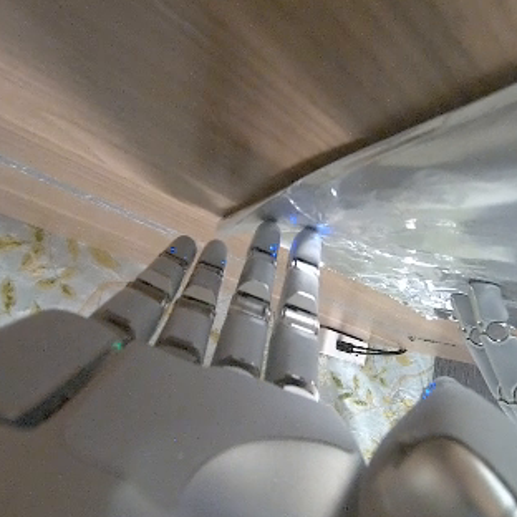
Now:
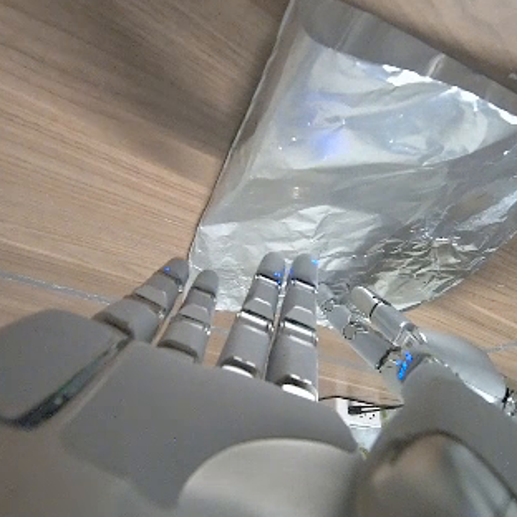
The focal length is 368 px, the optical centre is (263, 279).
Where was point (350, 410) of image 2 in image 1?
[339, 345]
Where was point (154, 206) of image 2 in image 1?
out of view
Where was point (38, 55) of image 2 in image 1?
out of view
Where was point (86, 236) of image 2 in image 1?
out of view
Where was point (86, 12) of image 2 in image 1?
out of view
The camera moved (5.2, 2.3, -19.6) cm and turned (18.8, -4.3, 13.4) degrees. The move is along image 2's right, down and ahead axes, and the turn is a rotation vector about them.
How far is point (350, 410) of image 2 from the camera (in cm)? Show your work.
In image 1: (339, 345)
Lens distortion: small, but non-square pixels can throw off triangulation
Depth ≈ 82.5 cm
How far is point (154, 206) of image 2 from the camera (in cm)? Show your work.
In image 1: out of view, so can't triangulate
Depth ≈ 27.6 cm
